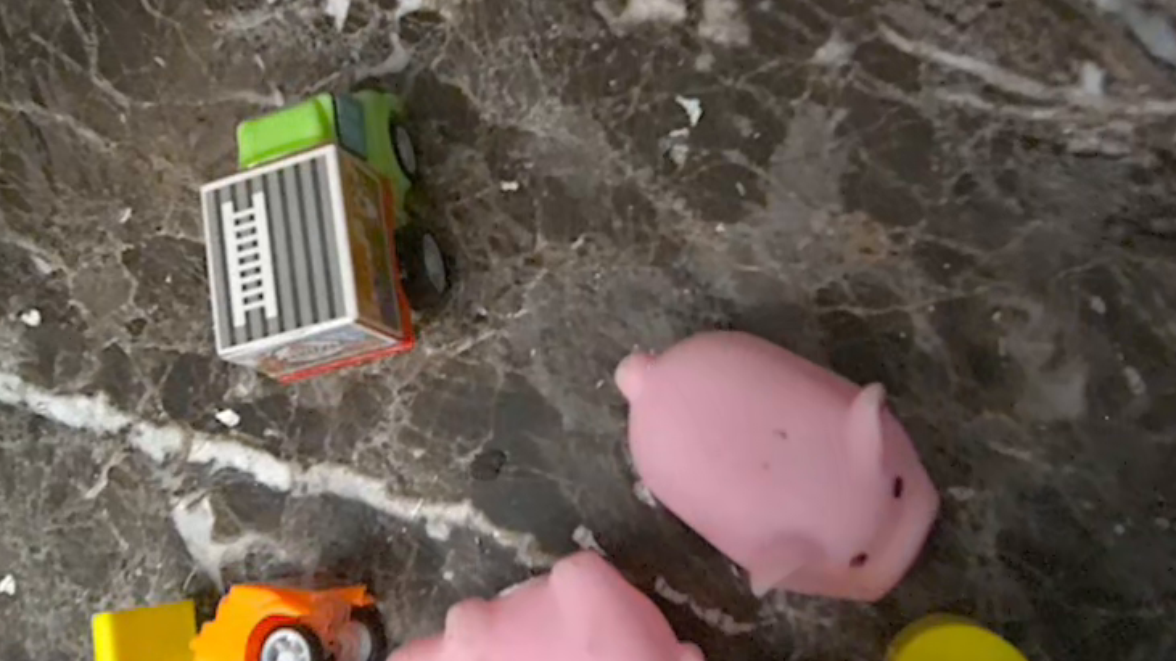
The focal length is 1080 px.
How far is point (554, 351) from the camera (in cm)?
19.8
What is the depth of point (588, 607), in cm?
16.4
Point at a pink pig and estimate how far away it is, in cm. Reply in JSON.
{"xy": [769, 451], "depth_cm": 15.9}
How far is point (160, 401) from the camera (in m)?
0.226
